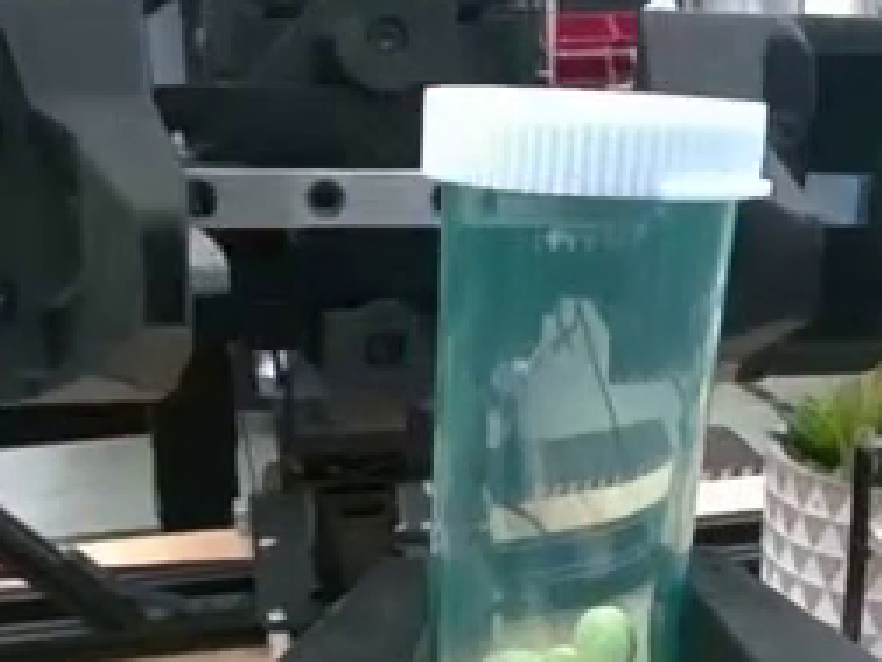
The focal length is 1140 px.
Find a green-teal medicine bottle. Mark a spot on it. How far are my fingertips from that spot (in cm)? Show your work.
Where the fingertips would meet: pixel (539, 605), depth ~ 10.9 cm
Green-teal medicine bottle: pixel (572, 478), depth ~ 9.2 cm
Forward = object depth - fingertip depth = 9.2 - 10.9 = -1.7 cm
Right of the fingertips ~ 0.1 cm
Down from the fingertips ~ -1.3 cm
Straight-line distance = sqrt(forward**2 + right**2 + down**2) = sqrt((-1.7)**2 + 0.1**2 + (-1.3)**2) = 2.1 cm
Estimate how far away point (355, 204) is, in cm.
18.6
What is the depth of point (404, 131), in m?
0.193
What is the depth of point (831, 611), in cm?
53.7
